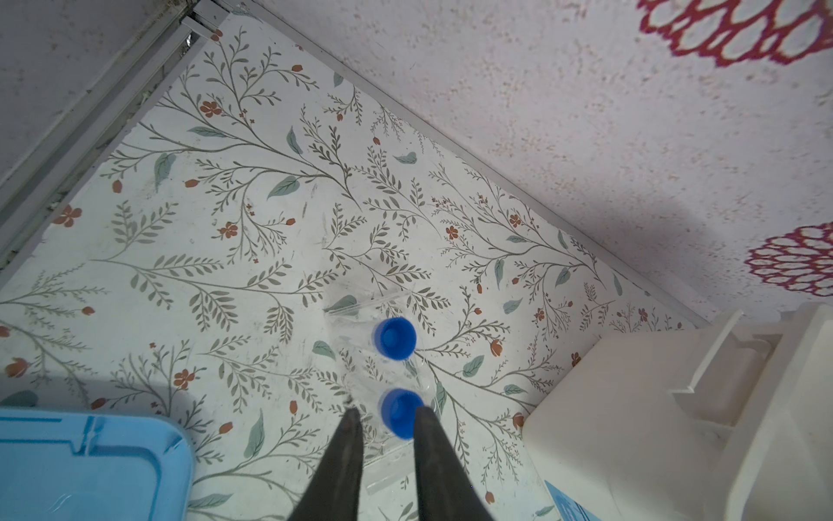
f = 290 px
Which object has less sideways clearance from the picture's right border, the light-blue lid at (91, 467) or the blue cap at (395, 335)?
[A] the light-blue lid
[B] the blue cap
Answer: [B] the blue cap
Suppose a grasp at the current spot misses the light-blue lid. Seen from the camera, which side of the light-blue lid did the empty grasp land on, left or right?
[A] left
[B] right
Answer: [B] right
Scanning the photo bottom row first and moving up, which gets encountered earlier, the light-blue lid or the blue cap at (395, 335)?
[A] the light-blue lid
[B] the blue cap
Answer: [A] the light-blue lid
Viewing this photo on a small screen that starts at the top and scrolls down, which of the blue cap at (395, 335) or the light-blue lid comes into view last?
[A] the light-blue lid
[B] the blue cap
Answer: [A] the light-blue lid
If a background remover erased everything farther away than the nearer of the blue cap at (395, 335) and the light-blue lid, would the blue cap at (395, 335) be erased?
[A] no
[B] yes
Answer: [A] no
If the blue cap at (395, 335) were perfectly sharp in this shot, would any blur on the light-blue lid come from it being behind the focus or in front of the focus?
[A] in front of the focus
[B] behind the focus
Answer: [B] behind the focus
